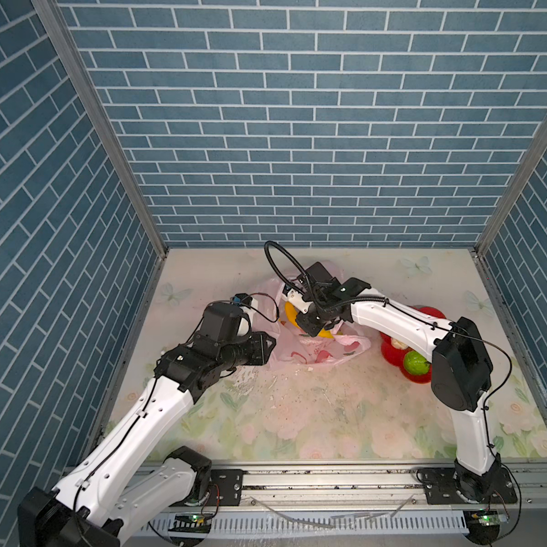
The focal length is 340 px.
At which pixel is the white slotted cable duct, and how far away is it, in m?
(223, 523), 0.714 m
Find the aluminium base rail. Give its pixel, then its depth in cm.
(540, 487), 77.2 cm
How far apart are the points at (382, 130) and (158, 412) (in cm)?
86.1
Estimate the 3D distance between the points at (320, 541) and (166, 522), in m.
0.328
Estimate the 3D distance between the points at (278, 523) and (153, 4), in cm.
113.9
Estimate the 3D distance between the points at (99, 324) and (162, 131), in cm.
55.8
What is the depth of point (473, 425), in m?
0.574
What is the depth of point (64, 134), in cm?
77.8
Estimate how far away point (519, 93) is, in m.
0.862
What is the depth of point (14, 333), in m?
0.637
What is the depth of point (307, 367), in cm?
93.7
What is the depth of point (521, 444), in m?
0.818
